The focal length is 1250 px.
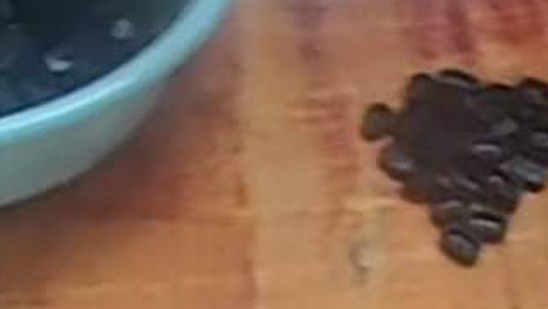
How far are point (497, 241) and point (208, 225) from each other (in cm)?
13.8

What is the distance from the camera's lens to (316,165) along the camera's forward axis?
2.052 ft

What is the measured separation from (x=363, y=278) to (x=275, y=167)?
79mm

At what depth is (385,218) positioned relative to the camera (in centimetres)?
60.6

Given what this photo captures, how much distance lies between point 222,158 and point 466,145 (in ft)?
0.401

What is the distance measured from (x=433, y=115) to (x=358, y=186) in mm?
60

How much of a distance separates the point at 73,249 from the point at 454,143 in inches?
7.68

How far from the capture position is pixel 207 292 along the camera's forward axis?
0.571m

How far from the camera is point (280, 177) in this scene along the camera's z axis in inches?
24.38

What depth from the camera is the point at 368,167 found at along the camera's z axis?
626 millimetres

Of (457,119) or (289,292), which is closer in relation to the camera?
(289,292)

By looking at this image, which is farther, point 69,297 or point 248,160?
point 248,160

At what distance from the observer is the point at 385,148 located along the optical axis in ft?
2.074

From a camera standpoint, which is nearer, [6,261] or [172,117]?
[6,261]

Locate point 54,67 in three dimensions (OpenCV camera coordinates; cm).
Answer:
(-11.0, -4.4, 63.4)

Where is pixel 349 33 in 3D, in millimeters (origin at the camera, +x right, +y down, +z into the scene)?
(42, -68, 698)

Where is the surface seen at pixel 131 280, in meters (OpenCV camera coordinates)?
(-0.064, 0.057, 0.571)

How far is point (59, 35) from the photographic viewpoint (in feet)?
2.125

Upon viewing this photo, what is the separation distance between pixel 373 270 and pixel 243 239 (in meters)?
0.064

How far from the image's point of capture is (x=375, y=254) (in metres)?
0.588

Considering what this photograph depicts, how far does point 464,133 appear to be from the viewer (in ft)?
2.068
